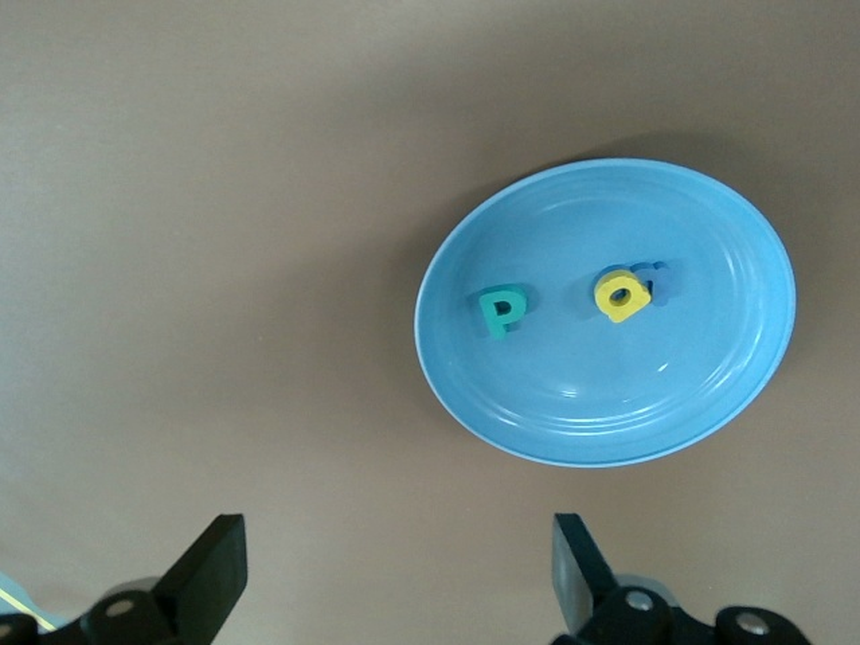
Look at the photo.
Q1. tool tip to the blue plate at (578, 389), distance please
A1. That's about 18.9 cm.

